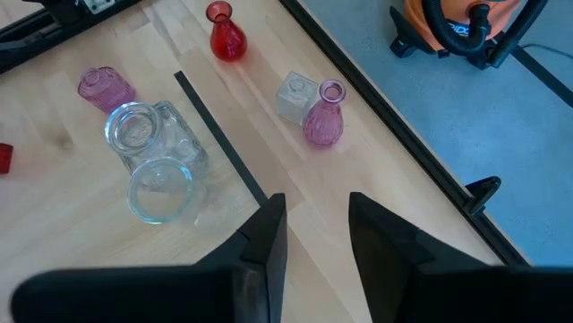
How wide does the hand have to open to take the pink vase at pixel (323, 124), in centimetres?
5.0 centimetres wide.
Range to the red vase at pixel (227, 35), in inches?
20.2 inches or so.
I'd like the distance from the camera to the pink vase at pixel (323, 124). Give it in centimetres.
I'd estimate 45.1 centimetres.
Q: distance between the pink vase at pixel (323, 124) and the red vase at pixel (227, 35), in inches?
It comes to 9.4 inches.
